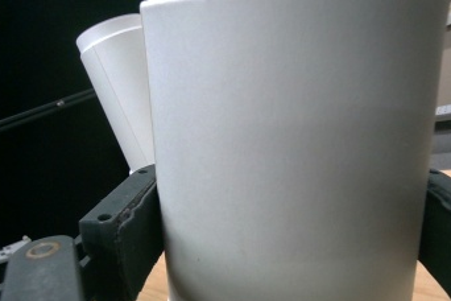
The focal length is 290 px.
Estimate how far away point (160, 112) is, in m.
0.067
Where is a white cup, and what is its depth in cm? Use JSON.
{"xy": [293, 82], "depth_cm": 5.3}
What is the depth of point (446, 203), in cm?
7.2
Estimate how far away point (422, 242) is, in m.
0.082
